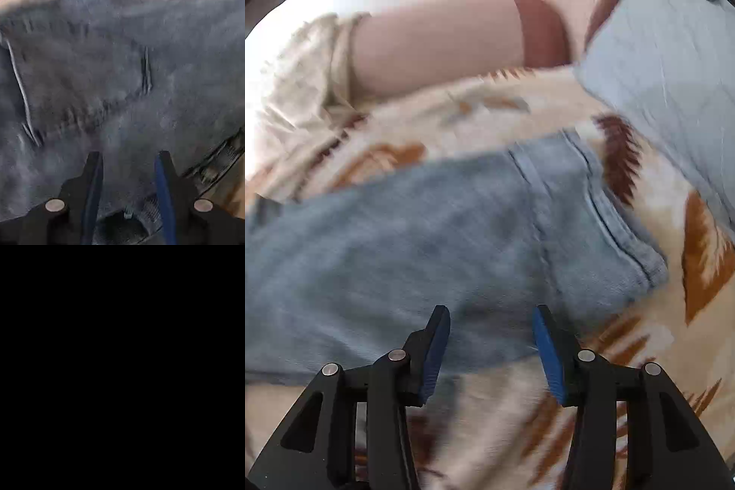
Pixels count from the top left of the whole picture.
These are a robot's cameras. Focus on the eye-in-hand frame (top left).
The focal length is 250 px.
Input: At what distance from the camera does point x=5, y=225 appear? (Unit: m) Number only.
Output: 0.073
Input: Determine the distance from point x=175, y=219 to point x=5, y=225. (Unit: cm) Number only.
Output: 5.8
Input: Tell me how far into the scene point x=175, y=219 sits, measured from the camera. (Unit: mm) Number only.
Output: 77
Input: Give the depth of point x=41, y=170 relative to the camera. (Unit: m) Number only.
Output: 0.142
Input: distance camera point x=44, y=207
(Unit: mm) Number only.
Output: 77
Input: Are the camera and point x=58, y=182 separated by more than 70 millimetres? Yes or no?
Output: Yes.
